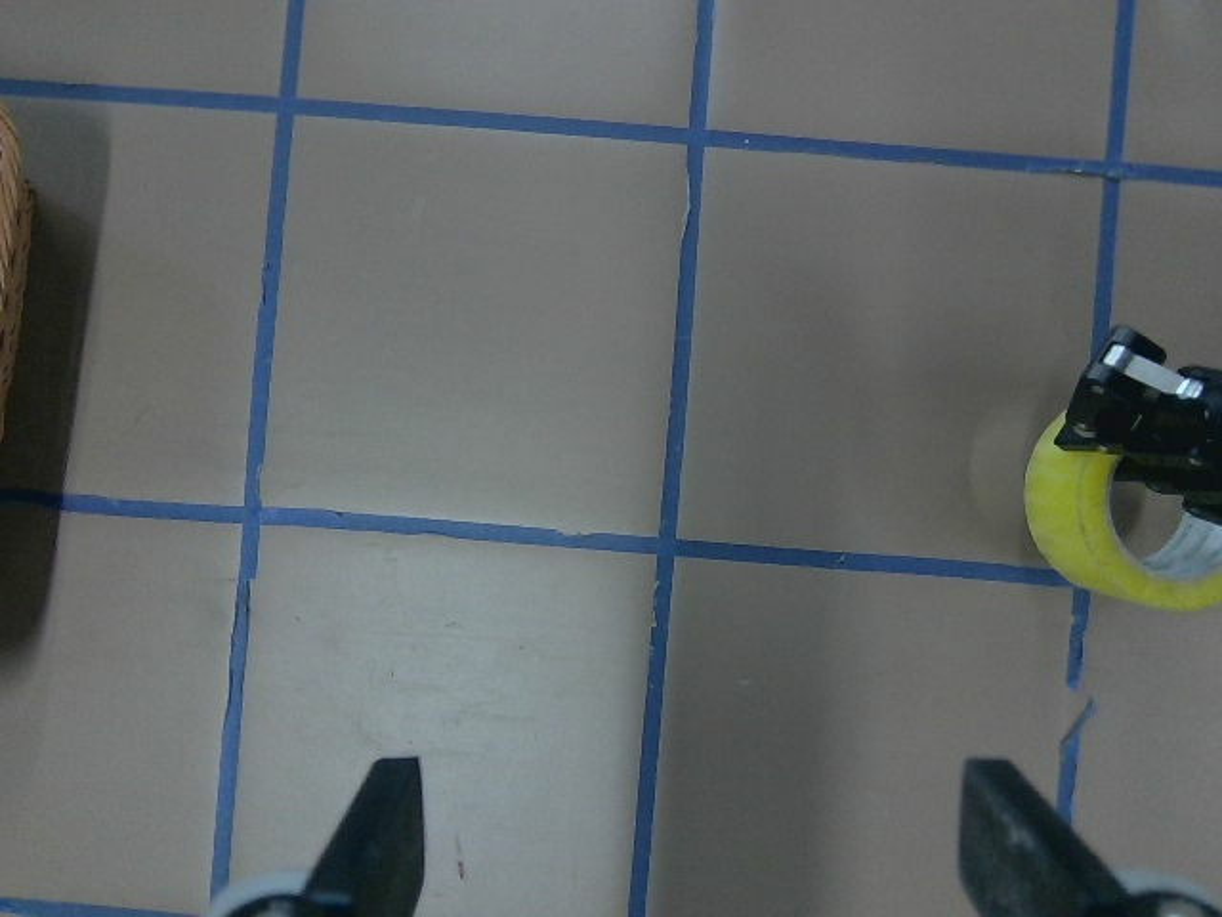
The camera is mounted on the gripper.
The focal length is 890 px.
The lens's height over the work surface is 513 millimeters.
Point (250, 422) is 0 millimeters above the work surface.
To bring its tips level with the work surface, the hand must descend 352 millimeters.
